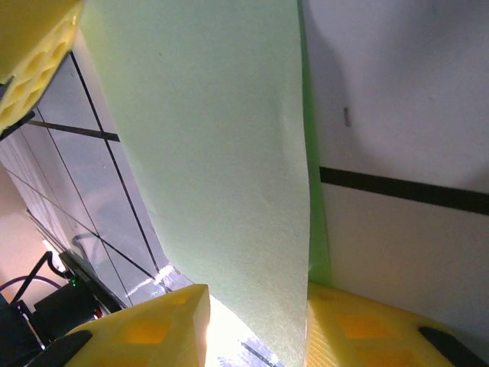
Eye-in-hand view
how should u move the fingers to reach the green sheet seen at (201, 76) (side, height, depth)
Report lengths in cm. Roughly is fine. Answer: 1 left, 6 up and 2 forward
